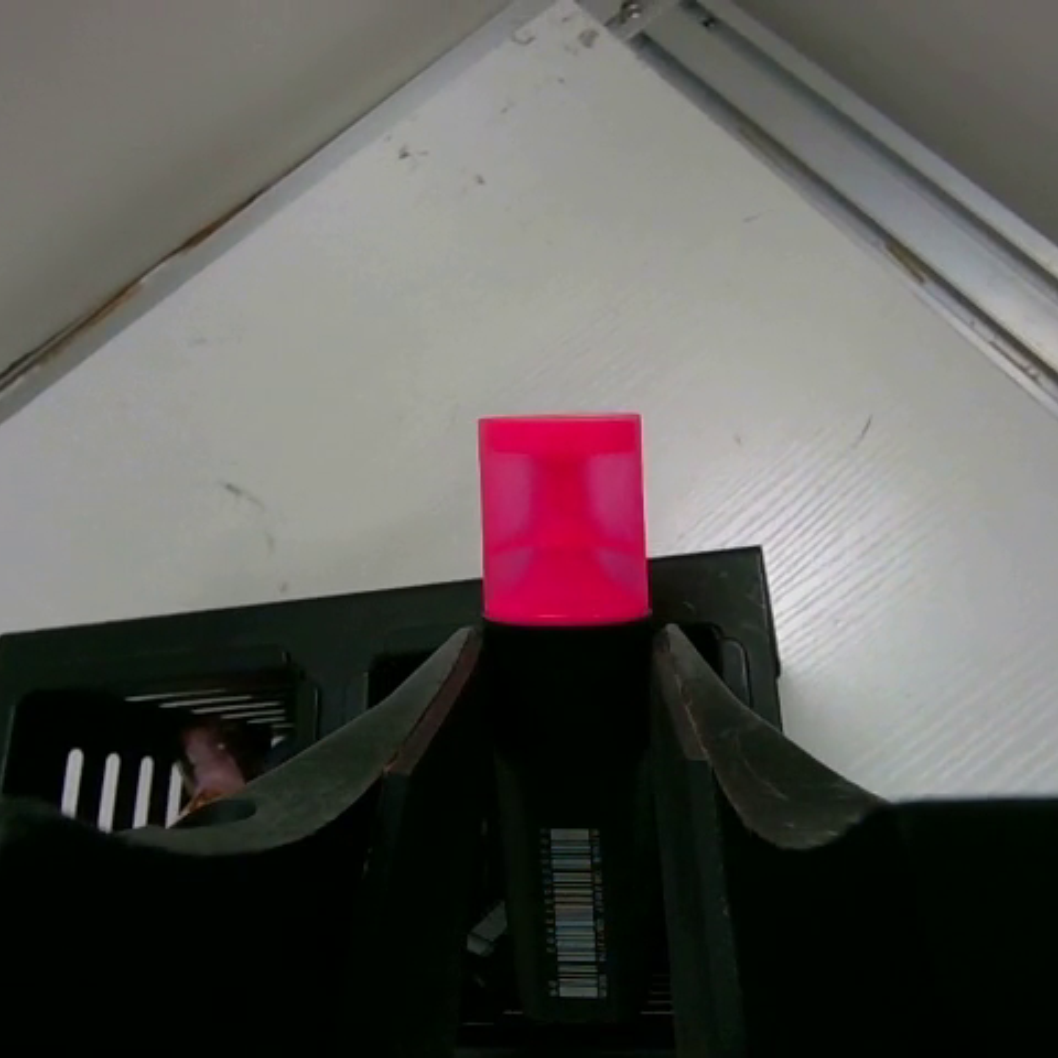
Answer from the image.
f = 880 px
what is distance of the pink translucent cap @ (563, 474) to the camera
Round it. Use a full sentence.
The pink translucent cap @ (563, 474) appears at a camera distance of 5 in.
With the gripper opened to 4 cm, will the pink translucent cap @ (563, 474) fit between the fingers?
Yes
